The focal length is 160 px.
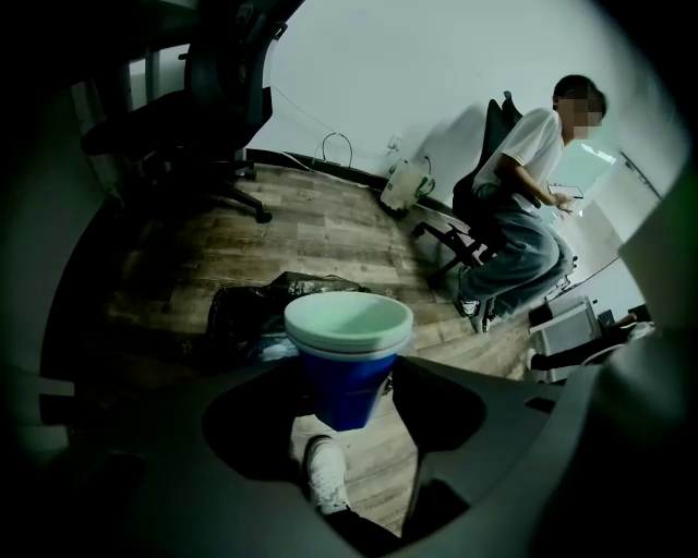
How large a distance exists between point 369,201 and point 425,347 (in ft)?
3.07

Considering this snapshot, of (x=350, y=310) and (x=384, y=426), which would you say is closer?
(x=350, y=310)

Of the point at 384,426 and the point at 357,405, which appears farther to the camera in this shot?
the point at 384,426

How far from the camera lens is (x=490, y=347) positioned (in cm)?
83.6

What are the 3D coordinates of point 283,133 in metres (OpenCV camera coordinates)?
(-0.371, -0.833, 0.719)

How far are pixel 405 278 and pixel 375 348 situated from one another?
792mm

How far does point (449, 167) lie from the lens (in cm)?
102.7

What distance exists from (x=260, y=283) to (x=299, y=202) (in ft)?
1.62

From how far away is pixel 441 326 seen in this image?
74.7cm

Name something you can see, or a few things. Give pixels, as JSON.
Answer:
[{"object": "stacked blue paper cups", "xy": [346, 372]}]

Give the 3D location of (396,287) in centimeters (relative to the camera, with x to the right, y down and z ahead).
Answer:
(22.6, 3.5, 75.7)

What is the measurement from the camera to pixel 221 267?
1.649ft

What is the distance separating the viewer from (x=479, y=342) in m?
0.81

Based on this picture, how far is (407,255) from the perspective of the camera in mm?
906

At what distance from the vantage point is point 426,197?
4.266 ft

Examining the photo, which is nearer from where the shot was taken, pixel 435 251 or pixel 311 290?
pixel 311 290

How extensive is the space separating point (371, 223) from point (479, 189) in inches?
23.42

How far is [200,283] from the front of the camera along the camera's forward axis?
17.67 inches
